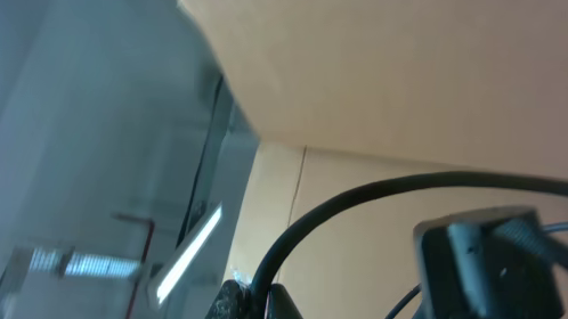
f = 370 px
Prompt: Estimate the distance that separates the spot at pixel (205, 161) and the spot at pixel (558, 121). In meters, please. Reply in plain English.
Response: Going straight from the spot at pixel (205, 161) to the spot at pixel (558, 121) covers 2.94 m.

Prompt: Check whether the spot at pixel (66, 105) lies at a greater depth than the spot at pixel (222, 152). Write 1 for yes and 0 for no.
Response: 0

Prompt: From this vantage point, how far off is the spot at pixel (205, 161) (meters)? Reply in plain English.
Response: The camera sees the spot at pixel (205, 161) at a depth of 3.32 m.

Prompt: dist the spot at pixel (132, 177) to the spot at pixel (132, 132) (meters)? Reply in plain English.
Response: The vector from the spot at pixel (132, 177) to the spot at pixel (132, 132) has a length of 0.36 m.

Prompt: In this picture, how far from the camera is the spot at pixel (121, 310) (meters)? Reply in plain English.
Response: Along the camera's viewing axis, the spot at pixel (121, 310) is 3.01 m out.

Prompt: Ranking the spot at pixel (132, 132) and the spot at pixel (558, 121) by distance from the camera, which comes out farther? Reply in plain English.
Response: Of the spot at pixel (132, 132) and the spot at pixel (558, 121), the more distant from the viewpoint is the spot at pixel (132, 132).

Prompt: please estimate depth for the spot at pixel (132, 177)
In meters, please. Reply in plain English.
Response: The spot at pixel (132, 177) lies at roughly 2.92 m from the camera.

